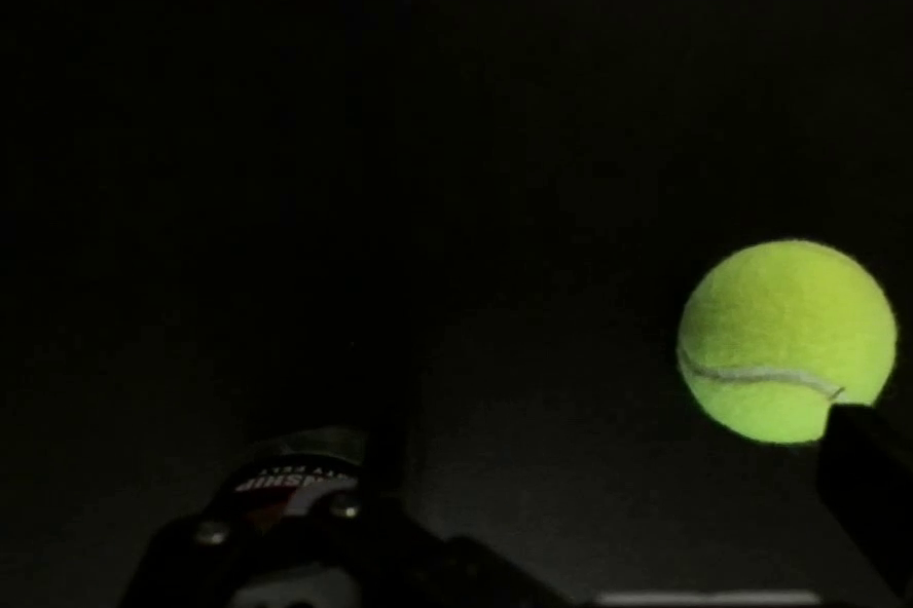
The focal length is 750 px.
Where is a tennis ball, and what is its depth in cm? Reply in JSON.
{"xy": [790, 327], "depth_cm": 22.7}
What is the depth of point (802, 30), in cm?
27.5
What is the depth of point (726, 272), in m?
0.245
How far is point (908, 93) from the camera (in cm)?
28.1
